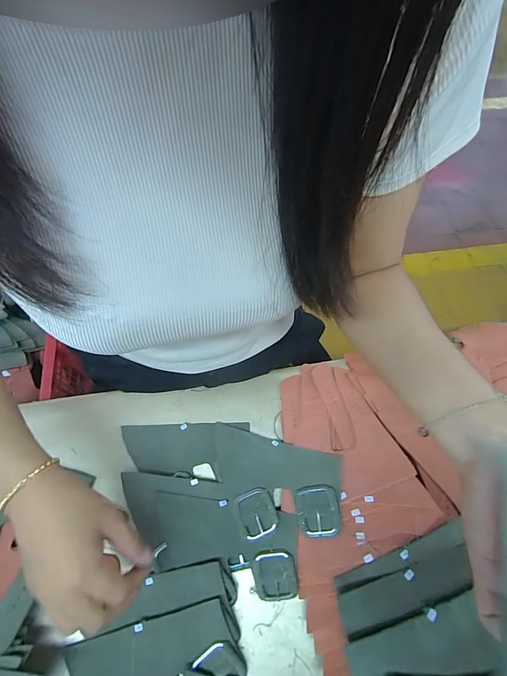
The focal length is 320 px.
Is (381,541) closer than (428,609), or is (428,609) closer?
(428,609)

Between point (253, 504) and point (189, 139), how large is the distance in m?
0.344

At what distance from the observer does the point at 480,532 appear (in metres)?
0.186

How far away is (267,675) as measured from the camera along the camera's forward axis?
31.1 centimetres

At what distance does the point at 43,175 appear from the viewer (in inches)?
6.03

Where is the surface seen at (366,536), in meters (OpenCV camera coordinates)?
(0.113, 0.198, 0.318)

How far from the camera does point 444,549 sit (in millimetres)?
298

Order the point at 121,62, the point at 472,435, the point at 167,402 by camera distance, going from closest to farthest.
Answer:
the point at 121,62
the point at 472,435
the point at 167,402

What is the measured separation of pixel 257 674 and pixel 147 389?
31.9 centimetres

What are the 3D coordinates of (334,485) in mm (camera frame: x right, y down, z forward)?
(88, 159, 343)

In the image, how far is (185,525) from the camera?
35.3 cm

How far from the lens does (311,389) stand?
0.420m

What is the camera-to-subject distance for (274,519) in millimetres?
343

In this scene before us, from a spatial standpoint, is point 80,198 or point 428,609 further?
point 428,609

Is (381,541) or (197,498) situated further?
(197,498)

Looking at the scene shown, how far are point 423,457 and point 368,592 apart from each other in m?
0.156

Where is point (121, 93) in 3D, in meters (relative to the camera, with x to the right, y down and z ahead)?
(-0.062, -0.115, 0.149)

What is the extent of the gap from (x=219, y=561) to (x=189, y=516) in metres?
0.055

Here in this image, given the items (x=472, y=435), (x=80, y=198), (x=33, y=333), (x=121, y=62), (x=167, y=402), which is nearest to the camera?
(x=121, y=62)

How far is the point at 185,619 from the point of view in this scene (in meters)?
0.314

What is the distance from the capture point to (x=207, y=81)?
0.150m

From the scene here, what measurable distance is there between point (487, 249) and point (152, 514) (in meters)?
1.761

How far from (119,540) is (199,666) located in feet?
0.495
